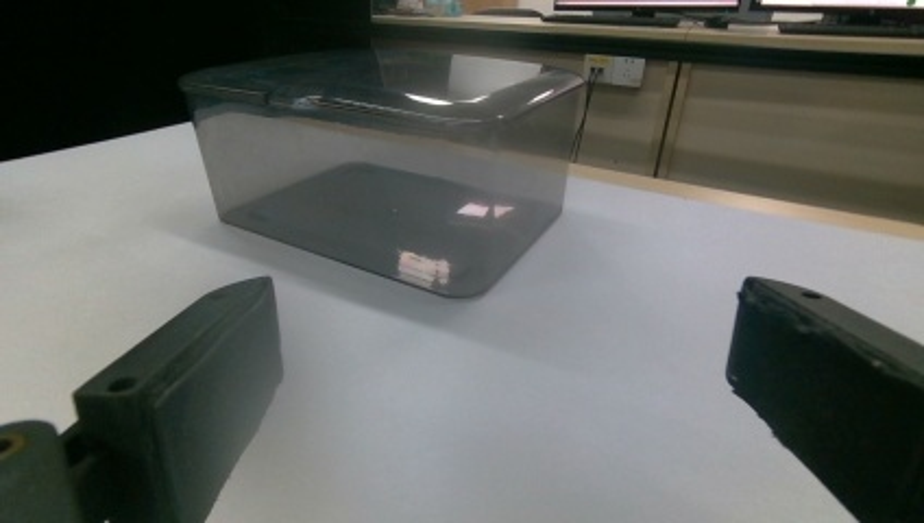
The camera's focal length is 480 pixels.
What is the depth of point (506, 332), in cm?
24.3
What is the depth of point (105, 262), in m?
0.300
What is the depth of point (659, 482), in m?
0.170
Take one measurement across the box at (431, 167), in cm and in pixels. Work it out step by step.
Physical size ≈ 25.4 cm
Edges: (194, 122), (562, 192)
Size in the image = √((562 - 194)² + (192 - 122)²) = 375 px
